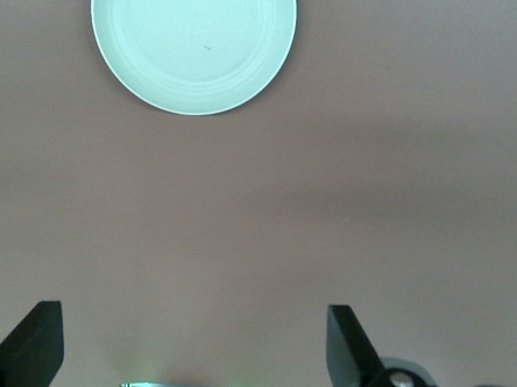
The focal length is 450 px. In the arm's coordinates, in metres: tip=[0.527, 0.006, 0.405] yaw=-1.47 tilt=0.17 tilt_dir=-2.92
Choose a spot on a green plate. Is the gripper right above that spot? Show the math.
Green plate: pixel (193, 8)
Spot straight below the gripper: (209, 108)
Gap right in the image ≈ -0.017 m
Gap up in the image ≈ 0.114 m
Image right, in the arm's axes = (cos(yaw), sin(yaw)) = (cos(-1.47), sin(-1.47)) = (0.101, -0.995)
Image up, in the arm's axes = (-sin(yaw), cos(yaw)) = (0.995, 0.101)
Move = gap right * image right + gap up * image up = -0.017 * (0.101, -0.995) + 0.114 * (0.995, 0.101) = (0.112, 0.028) m
Target = tip + move = (0.527, 0.006) + (0.112, 0.028) = (0.639, 0.034) m
Distance to move = sqrt(0.112^2 + 0.028^2) = 0.115 m
Lined up (within 0.02 m)? 0.115 >= 0.02, so no
